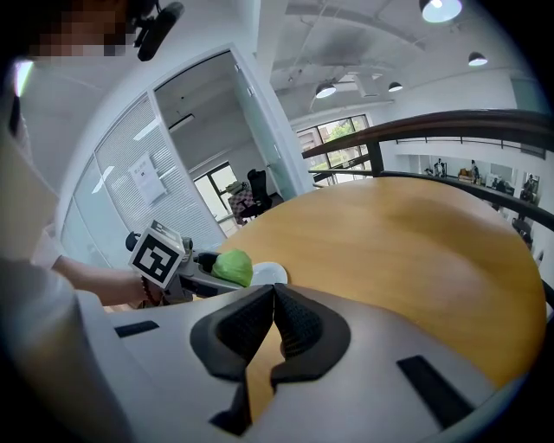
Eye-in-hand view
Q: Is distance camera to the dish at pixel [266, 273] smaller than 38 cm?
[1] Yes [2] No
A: 1
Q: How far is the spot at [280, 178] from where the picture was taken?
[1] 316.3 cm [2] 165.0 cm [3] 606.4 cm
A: 2
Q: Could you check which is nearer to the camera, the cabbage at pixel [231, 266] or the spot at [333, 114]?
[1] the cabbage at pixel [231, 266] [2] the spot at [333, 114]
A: 1
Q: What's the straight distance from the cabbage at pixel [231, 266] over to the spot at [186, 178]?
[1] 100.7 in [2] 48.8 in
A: 2
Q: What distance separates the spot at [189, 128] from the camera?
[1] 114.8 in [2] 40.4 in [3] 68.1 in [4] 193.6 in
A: 1
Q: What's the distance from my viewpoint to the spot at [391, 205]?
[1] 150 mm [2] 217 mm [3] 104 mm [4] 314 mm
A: 4
